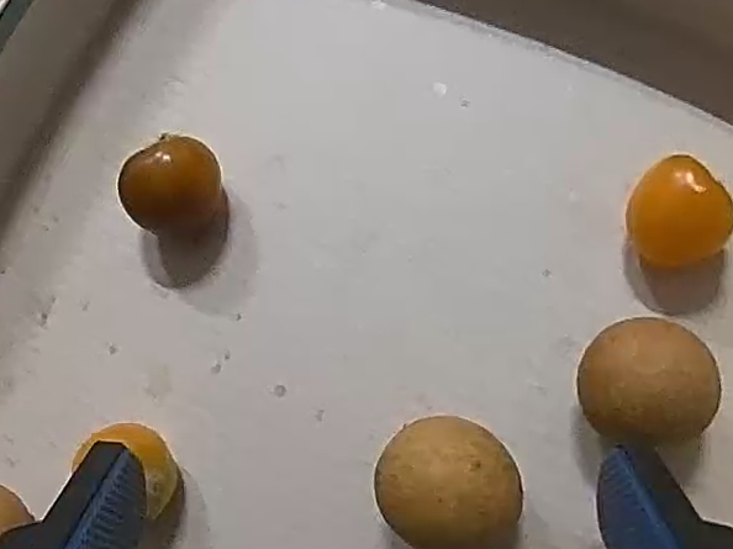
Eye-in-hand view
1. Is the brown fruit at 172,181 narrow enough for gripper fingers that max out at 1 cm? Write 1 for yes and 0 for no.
0
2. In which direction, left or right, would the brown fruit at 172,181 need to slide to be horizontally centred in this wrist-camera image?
right
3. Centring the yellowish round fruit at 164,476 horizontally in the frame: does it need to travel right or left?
right
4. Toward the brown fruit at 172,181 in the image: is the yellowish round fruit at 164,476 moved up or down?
up
